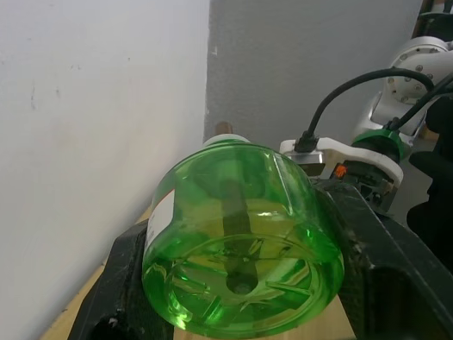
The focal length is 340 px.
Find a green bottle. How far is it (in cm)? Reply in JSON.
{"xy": [243, 257], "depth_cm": 7.2}
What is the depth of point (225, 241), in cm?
6.9
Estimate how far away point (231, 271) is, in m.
0.074
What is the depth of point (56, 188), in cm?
34.6
